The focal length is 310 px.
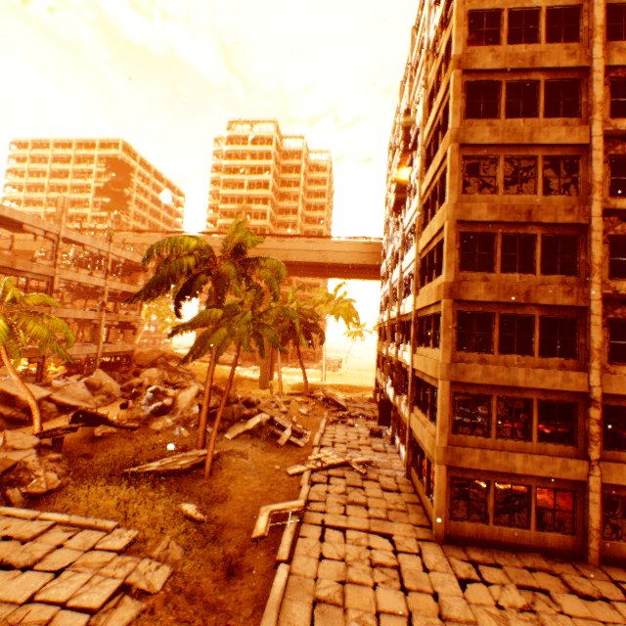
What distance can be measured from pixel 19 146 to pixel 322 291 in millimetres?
73623

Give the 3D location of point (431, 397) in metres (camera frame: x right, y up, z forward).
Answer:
(5.00, -3.56, 13.16)

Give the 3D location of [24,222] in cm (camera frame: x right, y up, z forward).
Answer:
(-1953, 613, 2122)

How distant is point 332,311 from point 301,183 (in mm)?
33844

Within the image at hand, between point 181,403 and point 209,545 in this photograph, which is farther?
point 181,403

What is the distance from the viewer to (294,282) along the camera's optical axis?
209 ft

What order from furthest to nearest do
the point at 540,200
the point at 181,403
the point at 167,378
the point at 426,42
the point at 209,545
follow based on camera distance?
the point at 167,378 → the point at 181,403 → the point at 426,42 → the point at 540,200 → the point at 209,545

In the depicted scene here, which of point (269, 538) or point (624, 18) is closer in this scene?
point (269, 538)

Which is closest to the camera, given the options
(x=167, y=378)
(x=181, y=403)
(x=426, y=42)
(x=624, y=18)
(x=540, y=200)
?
(x=540, y=200)

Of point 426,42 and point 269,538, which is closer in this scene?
point 269,538

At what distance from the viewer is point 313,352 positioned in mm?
67500

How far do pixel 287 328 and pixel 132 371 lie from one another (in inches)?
653

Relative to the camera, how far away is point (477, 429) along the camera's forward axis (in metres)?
14.5

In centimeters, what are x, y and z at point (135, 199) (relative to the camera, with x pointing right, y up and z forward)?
(-3772, 2421, 6650)

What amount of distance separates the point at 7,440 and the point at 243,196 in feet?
180

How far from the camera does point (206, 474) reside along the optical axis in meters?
14.2

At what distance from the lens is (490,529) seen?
11047mm

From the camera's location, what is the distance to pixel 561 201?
11578mm

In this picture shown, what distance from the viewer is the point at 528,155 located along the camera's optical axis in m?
11.8

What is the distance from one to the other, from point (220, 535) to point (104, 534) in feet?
11.9

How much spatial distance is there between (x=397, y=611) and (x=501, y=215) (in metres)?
12.8

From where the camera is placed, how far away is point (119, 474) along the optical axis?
14766mm

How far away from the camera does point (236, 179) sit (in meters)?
61.4
